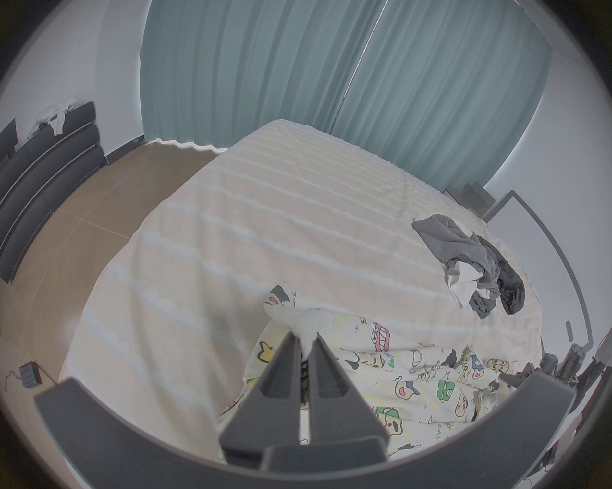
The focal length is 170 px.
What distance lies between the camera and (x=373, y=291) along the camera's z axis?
0.27 m

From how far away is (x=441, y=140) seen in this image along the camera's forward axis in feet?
3.27

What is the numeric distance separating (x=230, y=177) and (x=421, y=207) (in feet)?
2.32

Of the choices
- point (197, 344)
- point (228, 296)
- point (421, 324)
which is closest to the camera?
point (197, 344)

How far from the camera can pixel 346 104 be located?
92.7 cm

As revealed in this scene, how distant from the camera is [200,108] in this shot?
0.96 metres

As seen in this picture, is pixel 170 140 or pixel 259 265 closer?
pixel 259 265

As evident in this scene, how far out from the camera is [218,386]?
0.12 m

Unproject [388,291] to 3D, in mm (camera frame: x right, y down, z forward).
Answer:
(148, 83, 276)

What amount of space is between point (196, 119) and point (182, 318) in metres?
1.61

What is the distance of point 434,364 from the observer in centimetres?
17.3

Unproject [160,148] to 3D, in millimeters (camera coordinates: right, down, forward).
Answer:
(-1310, -871, 1088)

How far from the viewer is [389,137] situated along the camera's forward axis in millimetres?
1066

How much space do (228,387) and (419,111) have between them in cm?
161.8

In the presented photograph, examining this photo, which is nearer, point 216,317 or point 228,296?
point 216,317

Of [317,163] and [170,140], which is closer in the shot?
[317,163]

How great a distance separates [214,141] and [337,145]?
111.1 centimetres

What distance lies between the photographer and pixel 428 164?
117.8cm

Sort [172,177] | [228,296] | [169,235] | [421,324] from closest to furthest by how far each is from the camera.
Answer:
1. [228,296]
2. [169,235]
3. [421,324]
4. [172,177]

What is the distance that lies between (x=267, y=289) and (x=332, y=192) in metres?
0.31

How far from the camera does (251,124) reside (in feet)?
3.59

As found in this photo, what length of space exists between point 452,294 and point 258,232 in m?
0.47

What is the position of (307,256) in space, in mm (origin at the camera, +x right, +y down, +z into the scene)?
(2, 19, 271)
